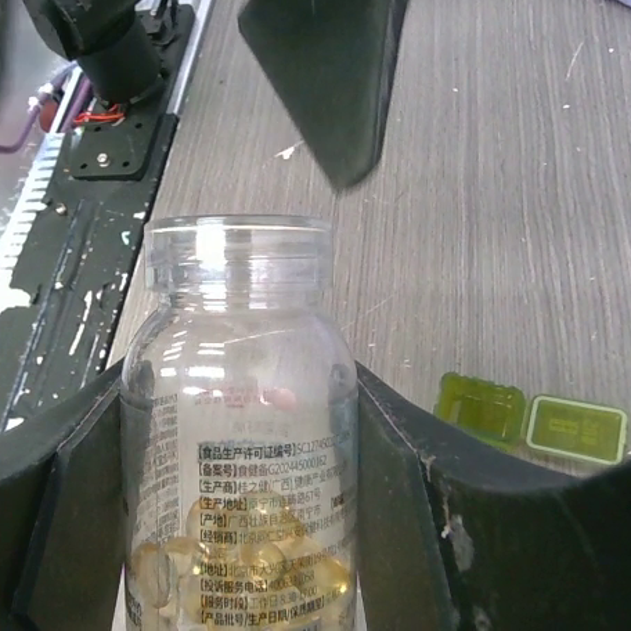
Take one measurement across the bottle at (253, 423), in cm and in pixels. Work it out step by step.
Actual size ≈ 4.7 cm
Edge pixels: (122, 423), (356, 423)
Size in the image = 356 - 122 = 234 px
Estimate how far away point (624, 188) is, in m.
0.320
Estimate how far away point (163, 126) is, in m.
0.455
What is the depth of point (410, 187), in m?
0.363
